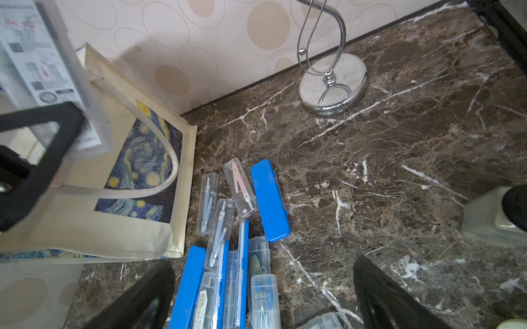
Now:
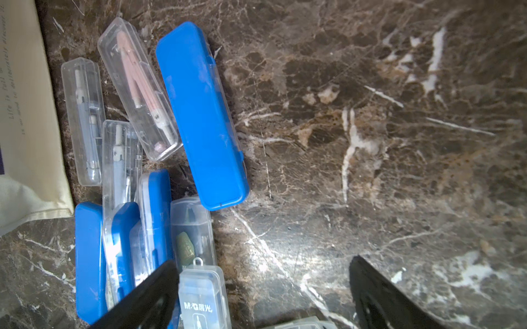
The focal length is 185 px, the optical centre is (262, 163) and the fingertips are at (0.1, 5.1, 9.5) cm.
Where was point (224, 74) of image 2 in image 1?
[278, 177]
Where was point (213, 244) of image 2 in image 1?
[270, 264]
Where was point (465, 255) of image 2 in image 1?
[403, 258]
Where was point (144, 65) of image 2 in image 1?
[243, 174]
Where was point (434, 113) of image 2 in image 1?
[370, 190]
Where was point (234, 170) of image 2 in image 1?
[284, 219]
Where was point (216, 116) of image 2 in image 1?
[276, 194]
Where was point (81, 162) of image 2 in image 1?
[199, 221]
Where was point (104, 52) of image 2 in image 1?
[224, 170]
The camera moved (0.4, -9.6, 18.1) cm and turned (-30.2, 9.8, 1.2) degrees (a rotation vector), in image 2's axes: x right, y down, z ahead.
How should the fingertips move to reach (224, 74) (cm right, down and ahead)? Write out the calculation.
Same point in image 1: (278, 177)
Lens distortion: small
With the camera's turn undone = (278, 177) rotated by (30.2, -9.8, -1.2) degrees = (245, 73)
Parallax in x = 245 - 224 = 21 px
Pixels from centre = 245 - 262 = -17 px
Depth = (focal length * move right - pixels from centre * move ahead) / parallax = (185 * 0.4 - (-17) * 18.1) / 21 = (74 - (-307.7)) / 21 = 381.7 / 21 = 18.2 cm
Right of the camera ~ -3.8 cm
Down from the camera ~ -8.2 cm
Offset = (right, down, depth) - fingertips = (-3.8, -8.2, 18.2) - (0.1, 5.1, 9.5) = (-3.9, -13.3, 8.7) cm
Between the fingers? no
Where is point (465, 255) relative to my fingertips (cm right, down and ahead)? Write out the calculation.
Same point in image 1: (403, 258)
Lens distortion: small
With the camera's turn undone = (403, 258) rotated by (30.2, -9.8, -1.2) degrees = (348, 147)
Parallax in x = 348 - 465 = -117 px
Pixels from centre = 348 - 262 = 86 px
Depth = (focal length * move right - pixels from centre * move ahead) / parallax = (185 * 0.4 - 86 * 18.1) / (-117) = (74 - 1556.6) / (-117) = -1482.6 / (-117) = 12.7 cm
Right of the camera ~ 14.0 cm
Down from the camera ~ 6.0 cm
Offset = (right, down, depth) - fingertips = (14.0, 6.0, 12.7) - (0.1, 5.1, 9.5) = (13.9, 0.9, 3.2) cm
Between the fingers? no
